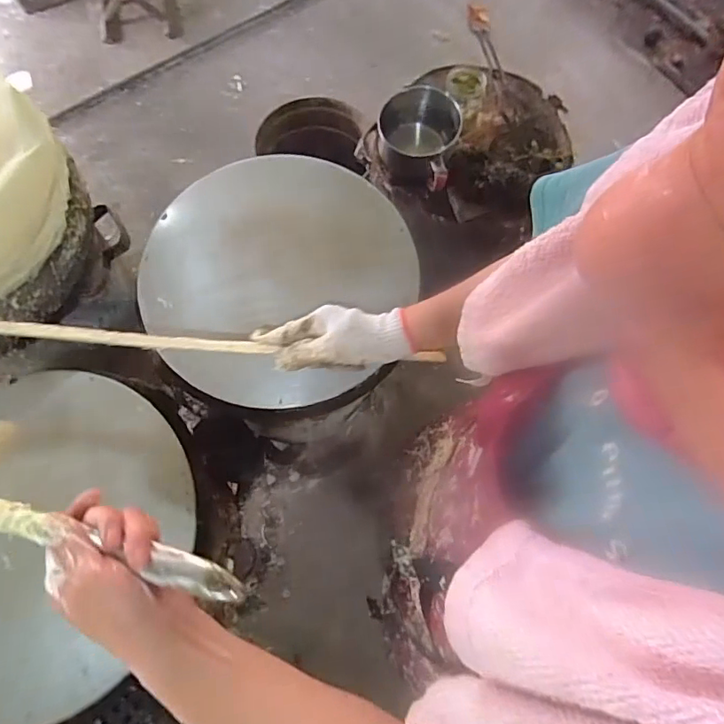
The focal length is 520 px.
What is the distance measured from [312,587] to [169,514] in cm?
82.4

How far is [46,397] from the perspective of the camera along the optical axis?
2.107ft

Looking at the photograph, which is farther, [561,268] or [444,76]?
[444,76]

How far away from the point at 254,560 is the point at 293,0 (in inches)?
79.01

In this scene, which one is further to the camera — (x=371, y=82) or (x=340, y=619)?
(x=371, y=82)

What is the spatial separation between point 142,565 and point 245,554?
42.43 inches

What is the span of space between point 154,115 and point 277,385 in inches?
61.24

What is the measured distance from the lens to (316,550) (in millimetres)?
1371

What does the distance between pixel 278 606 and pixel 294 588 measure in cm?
5.5

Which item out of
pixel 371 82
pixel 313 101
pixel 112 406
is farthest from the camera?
pixel 371 82

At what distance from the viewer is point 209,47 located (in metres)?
1.851

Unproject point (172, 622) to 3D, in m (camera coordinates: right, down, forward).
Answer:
(-0.129, 0.176, 0.354)

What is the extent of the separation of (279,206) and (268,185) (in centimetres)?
3.7

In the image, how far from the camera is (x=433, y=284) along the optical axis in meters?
0.894

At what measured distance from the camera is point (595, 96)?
204.4 cm

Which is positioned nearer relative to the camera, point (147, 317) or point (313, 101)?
point (147, 317)

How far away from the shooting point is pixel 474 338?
356 mm

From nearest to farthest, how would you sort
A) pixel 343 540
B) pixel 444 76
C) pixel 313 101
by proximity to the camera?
pixel 444 76, pixel 313 101, pixel 343 540

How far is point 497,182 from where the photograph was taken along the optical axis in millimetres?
922

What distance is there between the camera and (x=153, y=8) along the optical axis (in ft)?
6.328

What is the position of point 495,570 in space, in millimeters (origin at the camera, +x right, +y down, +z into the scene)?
(65, 102, 265)

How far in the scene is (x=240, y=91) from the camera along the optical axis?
1817 millimetres

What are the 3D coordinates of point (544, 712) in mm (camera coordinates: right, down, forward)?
(73, 142, 224)
